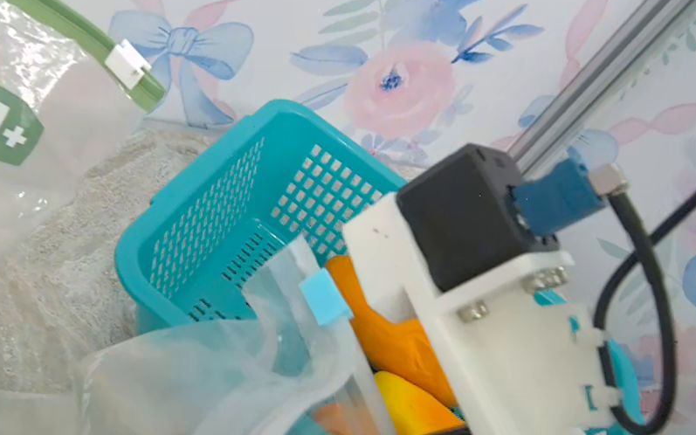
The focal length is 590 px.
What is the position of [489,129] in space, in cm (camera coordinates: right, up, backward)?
(17.0, 10.6, -81.6)

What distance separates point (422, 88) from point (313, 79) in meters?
0.140

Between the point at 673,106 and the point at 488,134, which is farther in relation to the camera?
the point at 488,134

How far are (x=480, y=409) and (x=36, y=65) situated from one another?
177mm

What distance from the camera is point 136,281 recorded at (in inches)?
12.25

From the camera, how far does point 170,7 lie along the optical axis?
51.3 cm

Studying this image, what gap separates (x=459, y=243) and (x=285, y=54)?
0.485 m

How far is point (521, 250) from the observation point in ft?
0.509

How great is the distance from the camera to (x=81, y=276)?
1.341ft

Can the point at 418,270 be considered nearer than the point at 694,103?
Yes

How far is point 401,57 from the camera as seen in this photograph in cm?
66.8

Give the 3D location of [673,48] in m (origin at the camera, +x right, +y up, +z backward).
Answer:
(0.346, 0.176, -0.747)

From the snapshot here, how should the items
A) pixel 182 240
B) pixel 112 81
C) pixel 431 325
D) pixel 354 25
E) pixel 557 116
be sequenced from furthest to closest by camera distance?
pixel 557 116 > pixel 354 25 > pixel 182 240 > pixel 112 81 > pixel 431 325

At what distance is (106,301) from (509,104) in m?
0.564

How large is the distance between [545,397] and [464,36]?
566 millimetres

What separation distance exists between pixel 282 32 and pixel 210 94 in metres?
0.096

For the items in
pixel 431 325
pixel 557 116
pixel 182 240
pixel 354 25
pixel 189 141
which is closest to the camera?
pixel 431 325

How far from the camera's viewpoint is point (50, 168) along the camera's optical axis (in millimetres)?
214

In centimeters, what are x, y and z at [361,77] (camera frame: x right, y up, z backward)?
(0.9, 14.5, -66.6)

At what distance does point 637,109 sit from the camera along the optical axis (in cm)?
77.1

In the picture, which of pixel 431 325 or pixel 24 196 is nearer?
pixel 431 325

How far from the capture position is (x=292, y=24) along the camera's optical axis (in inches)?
22.85

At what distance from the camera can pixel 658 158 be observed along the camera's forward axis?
74.8cm
